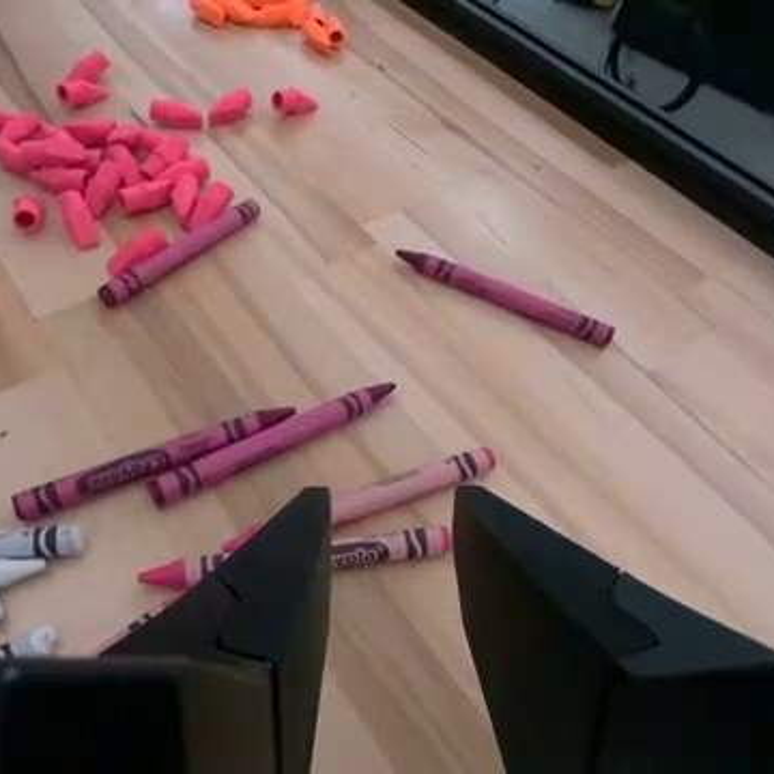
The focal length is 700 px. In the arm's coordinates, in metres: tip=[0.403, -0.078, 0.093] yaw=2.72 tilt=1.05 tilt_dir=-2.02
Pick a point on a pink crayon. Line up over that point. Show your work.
Pink crayon: pixel (435, 267)
Going straight down, the gripper lands at: (354, 695)
Gap right in the picture ~ 0.034 m
Gap up in the picture ~ 0.164 m
Picture right, in the arm's axes = (cos(yaw), sin(yaw)) = (cos(2.72), sin(2.72)) = (-0.912, 0.409)
Picture up, in the arm's axes = (-sin(yaw), cos(yaw)) = (-0.409, -0.912)
Move = gap right * picture right + gap up * picture up = 0.034 * (-0.912, 0.409) + 0.164 * (-0.409, -0.912) = (-0.098, -0.136) m
Target = tip + move = (0.403, -0.078) + (-0.098, -0.136) = (0.305, -0.214) m
Length of the move = sqrt((-0.098)**2 + (-0.136)**2) = 0.168 m
Lined up already (within 0.02 m)? 0.168 >= 0.02, so no
